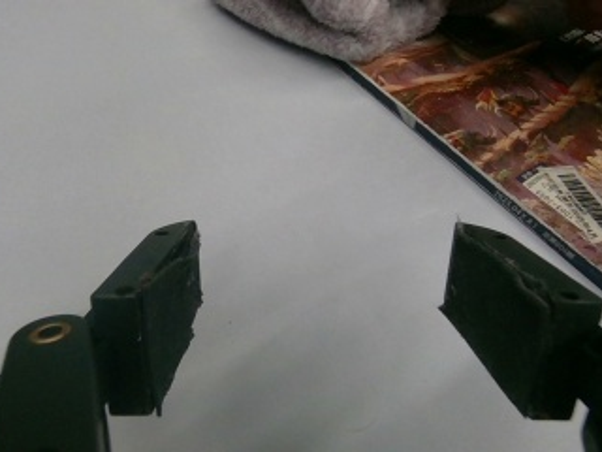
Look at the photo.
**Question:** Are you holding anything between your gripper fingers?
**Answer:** No, the space between them is empty.

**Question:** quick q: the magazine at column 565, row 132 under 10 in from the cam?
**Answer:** yes

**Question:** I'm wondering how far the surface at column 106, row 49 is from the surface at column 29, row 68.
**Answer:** 1.5 in

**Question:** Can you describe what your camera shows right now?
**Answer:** I see a plain pale surface with my two dark gripper fingers open at the lower left and right. At the upper right is a book or magazine with a colorful reddish-brown cover and a barcode label. A fuzzy grey item sits at the top edge, partly out of view.

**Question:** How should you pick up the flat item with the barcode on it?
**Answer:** Grip it by an edge, without bending it.

